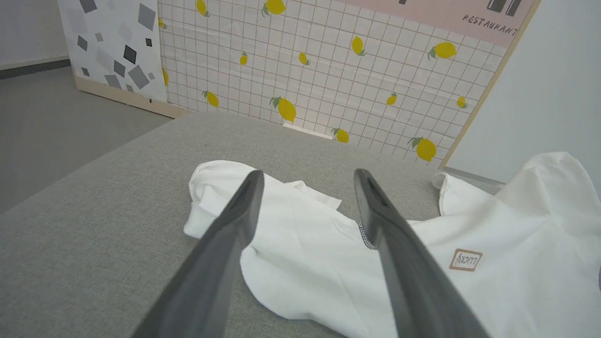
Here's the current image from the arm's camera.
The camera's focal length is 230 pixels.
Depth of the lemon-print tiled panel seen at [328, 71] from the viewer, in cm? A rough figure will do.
84cm

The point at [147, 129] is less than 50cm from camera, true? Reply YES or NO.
NO

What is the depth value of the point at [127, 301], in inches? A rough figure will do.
6in

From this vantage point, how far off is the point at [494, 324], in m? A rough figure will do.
0.18m

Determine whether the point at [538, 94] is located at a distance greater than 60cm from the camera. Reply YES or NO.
YES

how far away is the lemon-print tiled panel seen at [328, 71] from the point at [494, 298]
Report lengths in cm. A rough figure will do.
79cm

